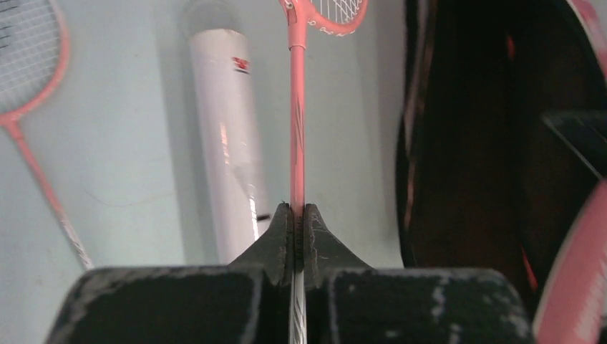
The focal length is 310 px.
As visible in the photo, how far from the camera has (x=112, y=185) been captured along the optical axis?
0.355 metres

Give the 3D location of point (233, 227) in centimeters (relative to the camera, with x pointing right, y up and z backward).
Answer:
(-7.6, -5.8, -32.4)

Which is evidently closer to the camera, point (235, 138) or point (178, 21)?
point (235, 138)

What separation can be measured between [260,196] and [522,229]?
294 millimetres

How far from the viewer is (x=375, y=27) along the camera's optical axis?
17.30 inches

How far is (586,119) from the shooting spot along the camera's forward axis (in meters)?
0.285

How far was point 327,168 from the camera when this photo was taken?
40.8 centimetres

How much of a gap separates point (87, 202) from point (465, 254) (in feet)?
1.447

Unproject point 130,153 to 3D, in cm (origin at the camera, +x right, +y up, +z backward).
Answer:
(-20.7, 2.3, -36.2)

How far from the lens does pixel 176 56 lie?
1.256 ft

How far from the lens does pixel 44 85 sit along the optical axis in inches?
13.72

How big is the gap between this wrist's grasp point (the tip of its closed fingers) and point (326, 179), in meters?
0.259

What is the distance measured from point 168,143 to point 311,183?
0.601 feet

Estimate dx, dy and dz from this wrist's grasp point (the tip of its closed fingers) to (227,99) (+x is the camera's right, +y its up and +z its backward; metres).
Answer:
(-0.082, 0.097, -0.182)

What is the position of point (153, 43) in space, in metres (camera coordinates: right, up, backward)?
(-0.189, 0.160, -0.379)

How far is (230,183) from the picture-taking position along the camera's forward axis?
331mm

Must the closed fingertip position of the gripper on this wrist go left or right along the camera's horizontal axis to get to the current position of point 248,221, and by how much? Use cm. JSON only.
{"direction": "left", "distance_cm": 6.0}

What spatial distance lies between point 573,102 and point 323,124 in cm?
26.4

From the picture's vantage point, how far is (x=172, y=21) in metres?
0.386

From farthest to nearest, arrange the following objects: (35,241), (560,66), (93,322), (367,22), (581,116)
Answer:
(367,22)
(35,241)
(560,66)
(581,116)
(93,322)

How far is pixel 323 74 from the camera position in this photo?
1.374 ft

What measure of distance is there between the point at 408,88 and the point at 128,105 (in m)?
0.370

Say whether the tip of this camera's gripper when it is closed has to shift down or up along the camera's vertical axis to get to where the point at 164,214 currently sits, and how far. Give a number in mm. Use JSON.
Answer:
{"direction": "down", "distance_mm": 32}

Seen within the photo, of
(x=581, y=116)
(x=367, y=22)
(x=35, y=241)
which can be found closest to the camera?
(x=581, y=116)

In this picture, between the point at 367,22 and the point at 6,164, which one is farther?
the point at 367,22

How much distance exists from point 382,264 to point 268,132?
230 mm
